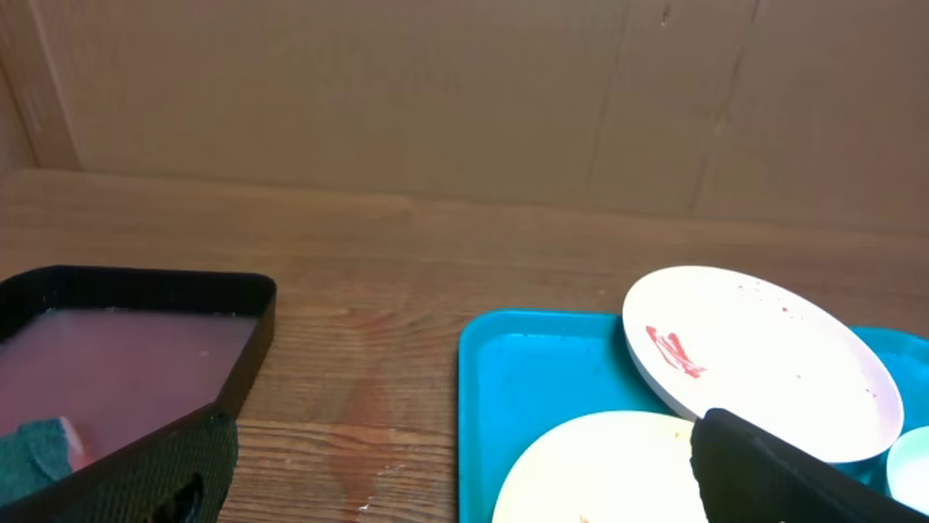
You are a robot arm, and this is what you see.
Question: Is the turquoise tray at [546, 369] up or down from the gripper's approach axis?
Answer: down

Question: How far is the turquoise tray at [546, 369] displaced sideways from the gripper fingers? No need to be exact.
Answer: 2 inches to the right

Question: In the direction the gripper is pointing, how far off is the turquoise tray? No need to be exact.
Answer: roughly 8 inches

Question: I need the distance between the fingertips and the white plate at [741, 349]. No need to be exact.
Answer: roughly 14 inches

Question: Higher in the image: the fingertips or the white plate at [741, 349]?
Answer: the white plate at [741, 349]

